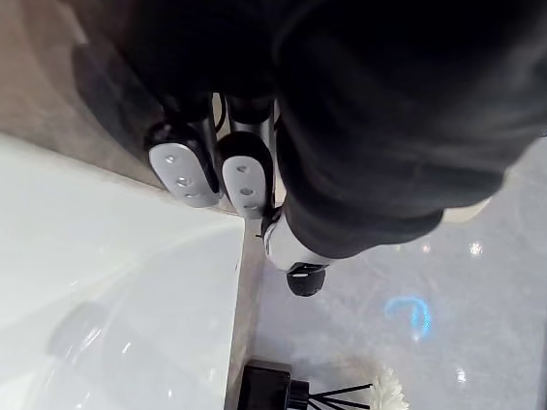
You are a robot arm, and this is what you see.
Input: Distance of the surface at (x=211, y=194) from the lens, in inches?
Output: 5.1
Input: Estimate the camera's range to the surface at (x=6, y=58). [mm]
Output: 87
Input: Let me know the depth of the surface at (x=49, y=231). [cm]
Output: 8.9
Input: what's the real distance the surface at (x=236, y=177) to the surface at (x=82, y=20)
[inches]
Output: 2.5
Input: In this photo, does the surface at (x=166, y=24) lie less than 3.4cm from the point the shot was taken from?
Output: No
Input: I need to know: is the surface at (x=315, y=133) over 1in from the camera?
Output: Yes
